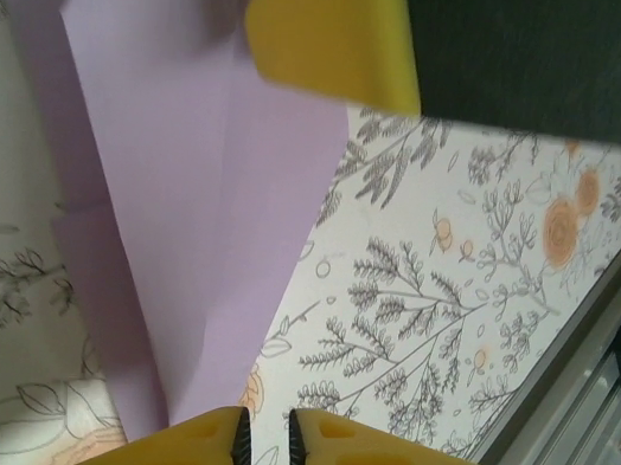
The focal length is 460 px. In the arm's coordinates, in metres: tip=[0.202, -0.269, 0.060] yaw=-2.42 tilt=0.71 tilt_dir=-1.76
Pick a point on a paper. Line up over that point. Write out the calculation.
Paper: at (198, 212)
Going straight down, the gripper lands at: (176, 375)
Gap right in the picture ≈ 0.007 m
Gap up in the picture ≈ 0.047 m
Picture right, in the arm's axes = (cos(yaw), sin(yaw)) = (cos(-2.42), sin(-2.42)) = (-0.751, -0.661)
Picture up, in the arm's axes = (-sin(yaw), cos(yaw)) = (0.661, -0.751)
Move = gap right × picture right + gap up × picture up = 0.007 × (-0.751, -0.661) + 0.047 × (0.661, -0.751) = (0.026, -0.040) m
New position = tip + move = (0.202, -0.269) + (0.026, -0.040) = (0.228, -0.309) m
Distance to move = √(0.026² + (-0.040)²) = 0.048 m
Lined up before the move (within 0.02 m)? 0.048 ≥ 0.02, so no
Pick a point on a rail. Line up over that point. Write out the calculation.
Rail: at (577, 366)
Going straight down, the gripper lands at: (176, 375)
Gap right in the picture ≈ 0.262 m
Gap up in the picture ≈ -0.043 m
Picture right, in the arm's axes = (cos(yaw), sin(yaw)) = (cos(-2.42), sin(-2.42)) = (-0.751, -0.661)
Picture up, in the arm's axes = (-sin(yaw), cos(yaw)) = (0.661, -0.751)
Move = gap right × picture right + gap up × picture up = 0.262 × (-0.751, -0.661) + (-0.043) × (0.661, -0.751) = (-0.225, -0.141) m
New position = tip + move = (0.202, -0.269) + (-0.225, -0.141) = (-0.023, -0.410) m
Distance to move = √((-0.225)² + (-0.141)²) = 0.266 m
Lined up before the move (within 0.02 m)? 0.266 ≥ 0.02, so no
